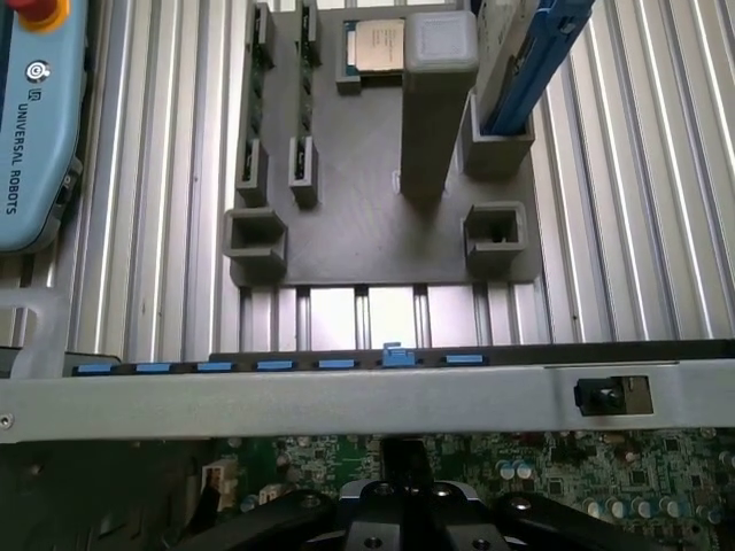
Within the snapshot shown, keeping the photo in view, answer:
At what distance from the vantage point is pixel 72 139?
30.8 cm

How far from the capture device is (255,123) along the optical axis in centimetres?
32.4

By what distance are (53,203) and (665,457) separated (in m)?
0.412

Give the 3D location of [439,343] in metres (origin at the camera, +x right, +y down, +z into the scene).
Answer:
(0.047, 0.041, 0.295)

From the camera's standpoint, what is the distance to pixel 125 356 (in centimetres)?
30.4

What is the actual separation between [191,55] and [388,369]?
1.122 feet

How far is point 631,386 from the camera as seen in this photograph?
119 mm

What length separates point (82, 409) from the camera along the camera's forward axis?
124 millimetres

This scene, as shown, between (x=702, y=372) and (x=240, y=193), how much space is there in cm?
26.6

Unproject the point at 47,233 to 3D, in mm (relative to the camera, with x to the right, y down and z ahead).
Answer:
(-218, -32, 306)

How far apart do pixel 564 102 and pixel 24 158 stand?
0.380 m

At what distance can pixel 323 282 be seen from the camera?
30.4cm

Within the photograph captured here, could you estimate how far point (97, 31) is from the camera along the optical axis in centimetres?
36.4

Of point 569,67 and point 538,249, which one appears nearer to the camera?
point 538,249

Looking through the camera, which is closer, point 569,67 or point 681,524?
point 681,524

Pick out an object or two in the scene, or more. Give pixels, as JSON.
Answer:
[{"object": "gpu", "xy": [401, 462]}]

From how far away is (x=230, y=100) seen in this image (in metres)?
0.346
